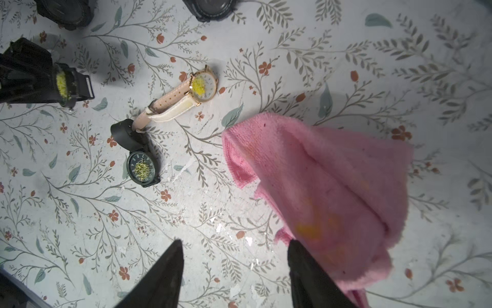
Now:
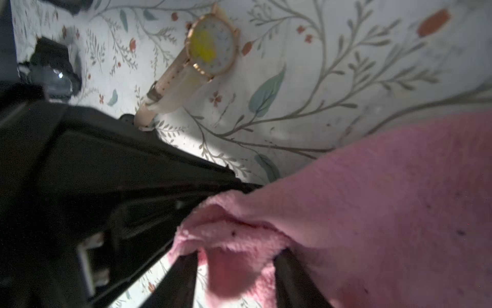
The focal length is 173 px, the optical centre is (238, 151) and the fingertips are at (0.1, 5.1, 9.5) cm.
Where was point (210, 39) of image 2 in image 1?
[203, 83]
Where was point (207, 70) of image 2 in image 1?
[198, 99]
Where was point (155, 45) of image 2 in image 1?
[154, 73]
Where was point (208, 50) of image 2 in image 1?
[201, 89]
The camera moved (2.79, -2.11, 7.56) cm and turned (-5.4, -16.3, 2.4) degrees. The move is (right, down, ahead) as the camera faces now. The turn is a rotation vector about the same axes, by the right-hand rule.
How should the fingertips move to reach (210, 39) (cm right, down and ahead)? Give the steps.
In image 1: (203, 83)
Lens distortion: small
Corrected for the turn = (203, 83) rotated by (5.4, 16.3, -2.4) degrees = (249, 65)
Disparity in x = 249 - 210 = 39 px
Pixels from centre = 249 - 238 = 11 px
Depth = (focal length * move right - pixels from centre * move ahead) / disparity = (173 * 2.79 - 11 * 7.56) / 39 = (482.67 - 83.16) / 39 = 399.51 / 39 = 10.2 cm
Right of the camera ~ -1.6 cm
Down from the camera ~ -6.1 cm
From the fingertips = (right, down, depth) - fingertips = (-1.6, -6.1, 10.2) - (0.1, 5.1, 9.5) = (-1.7, -11.2, 0.7) cm
Would the fingertips close on that exact spot? no
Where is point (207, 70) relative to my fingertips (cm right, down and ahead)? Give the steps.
In image 1: (198, 99)
Lens distortion: small
Corrected for the turn = (198, 99) rotated by (5.4, 16.3, -2.4) degrees = (245, 83)
Disparity in x = 245 - 207 = 38 px
Pixels from centre = 245 - 238 = 7 px
Depth = (focal length * move right - pixels from centre * move ahead) / disparity = (173 * 2.79 - 7 * 7.56) / 38 = (482.67 - 52.92) / 38 = 429.75 / 38 = 11.3 cm
Right of the camera ~ -2.0 cm
Down from the camera ~ -4.9 cm
From the fingertips = (right, down, depth) - fingertips = (-2.0, -4.9, 11.3) - (0.1, 5.1, 9.5) = (-2.1, -10.0, 1.8) cm
Would the fingertips close on that exact spot? no
